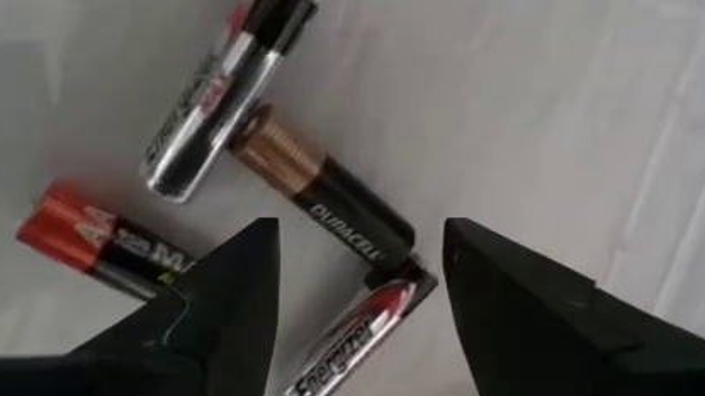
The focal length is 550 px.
Q: Straight-line from the fingertips, is the black-and-red battery seen at [101, 243] further than 2.4 centimetres away? Return a boolean.
A: True
Q: Could you check if the black-and-red battery seen at [101, 243] is to the left or right of the dark battery seen at [274, 150] in this image?
A: left
Q: If the robot picked up the black-and-red battery seen at [101, 243], which way would it have to carry it in the image to reach the dark battery seen at [274, 150], down or up?
A: up
